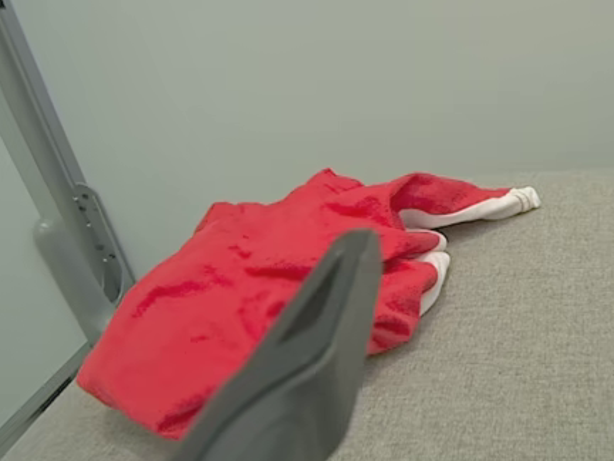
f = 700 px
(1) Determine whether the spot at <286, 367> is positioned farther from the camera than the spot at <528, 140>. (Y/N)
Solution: N
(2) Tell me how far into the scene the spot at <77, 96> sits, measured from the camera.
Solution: Approximately 0.978 m
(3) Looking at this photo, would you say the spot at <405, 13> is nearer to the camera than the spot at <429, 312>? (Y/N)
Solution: N
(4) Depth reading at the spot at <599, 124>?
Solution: Approximately 0.733 m
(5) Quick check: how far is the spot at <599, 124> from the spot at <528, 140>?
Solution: Approximately 0.084 m
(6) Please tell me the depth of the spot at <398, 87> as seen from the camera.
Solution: Approximately 0.806 m
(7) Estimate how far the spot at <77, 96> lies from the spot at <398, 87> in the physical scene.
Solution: Approximately 0.421 m
